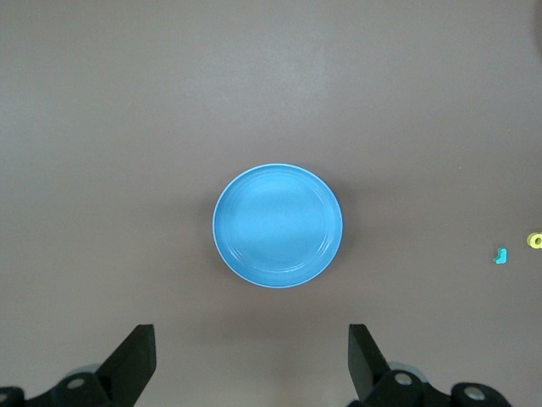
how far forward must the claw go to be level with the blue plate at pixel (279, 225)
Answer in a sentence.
Along the tool axis, the blue plate at pixel (279, 225) sits beyond the tool tip by 35.5cm.
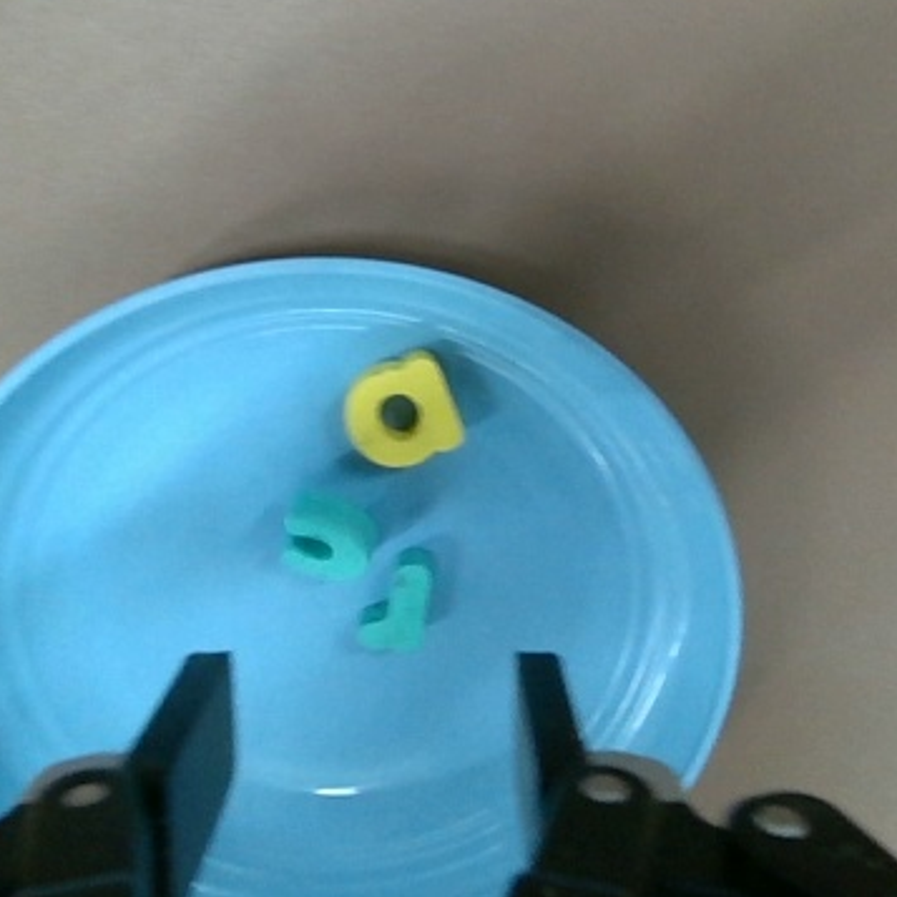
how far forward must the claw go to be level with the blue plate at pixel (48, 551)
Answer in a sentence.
Along the tool axis, the blue plate at pixel (48, 551) sits beyond the tool tip by 7.4cm.
